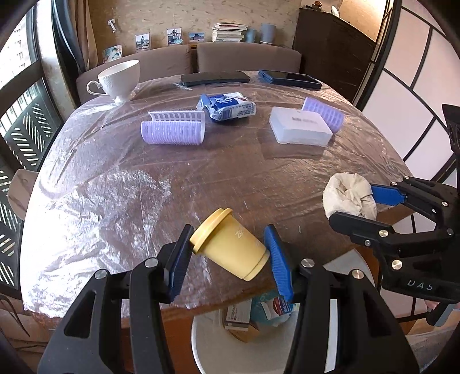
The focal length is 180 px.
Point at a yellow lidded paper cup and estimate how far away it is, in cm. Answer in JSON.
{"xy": [230, 244], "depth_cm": 10.4}
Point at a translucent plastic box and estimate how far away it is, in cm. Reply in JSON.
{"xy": [300, 127], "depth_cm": 19.9}
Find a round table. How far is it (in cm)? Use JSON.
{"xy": [144, 187], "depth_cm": 16.3}
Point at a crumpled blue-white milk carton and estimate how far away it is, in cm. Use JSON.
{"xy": [228, 106], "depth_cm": 20.6}
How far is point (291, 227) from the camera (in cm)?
15.1
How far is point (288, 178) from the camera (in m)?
0.181
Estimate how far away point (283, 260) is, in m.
0.080
